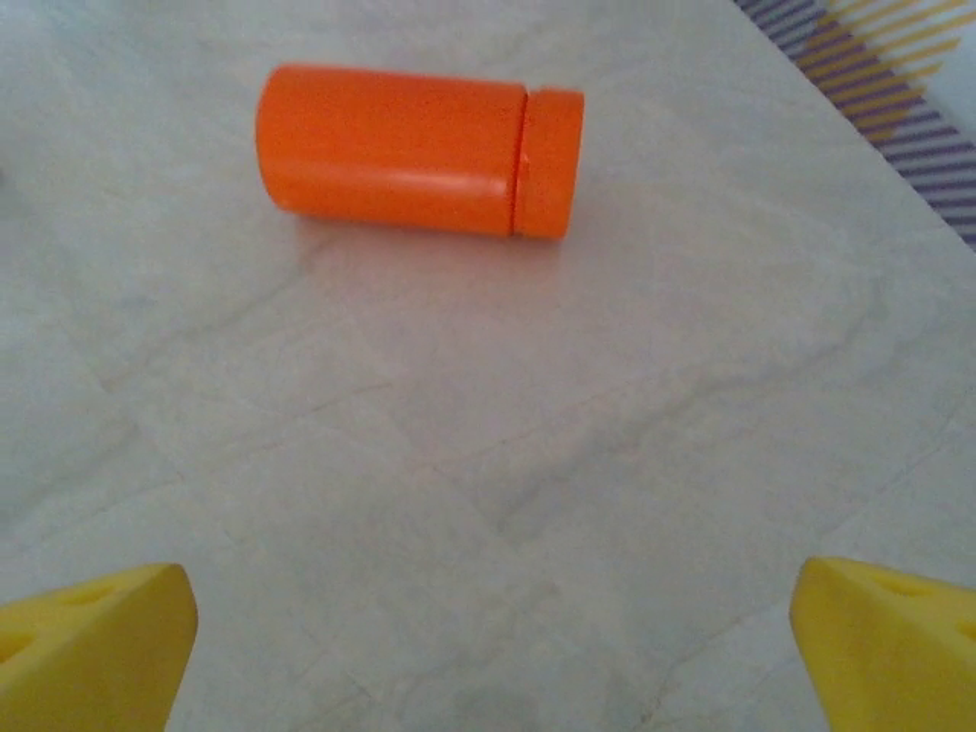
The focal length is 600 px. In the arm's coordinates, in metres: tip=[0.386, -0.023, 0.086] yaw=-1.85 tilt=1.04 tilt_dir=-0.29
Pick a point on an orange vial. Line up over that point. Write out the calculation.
Orange vial: pixel (412, 148)
Where the gripper would land: (484, 661)
Error right in the picture ≈ -0.023 m
Error up in the picture ≈ 0.146 m
Picture right, in the arm's axes = (cos(yaw), sin(yaw)) = (cos(-1.85), sin(-1.85)) = (-0.276, -0.961)
Picture up, in the arm's axes = (-sin(yaw), cos(yaw)) = (0.961, -0.276)
Move = error right × picture right + error up × picture up = -0.023 × (-0.276, -0.961) + 0.146 × (0.961, -0.276) = (0.147, -0.018) m
Goal = tip + move = (0.386, -0.023) + (0.147, -0.018) = (0.533, -0.041) m
Distance to move = √(0.147² + (-0.018)²) = 0.148 m
Lined up before moving (within 0.02 m)? 0.148 ≥ 0.02, so no
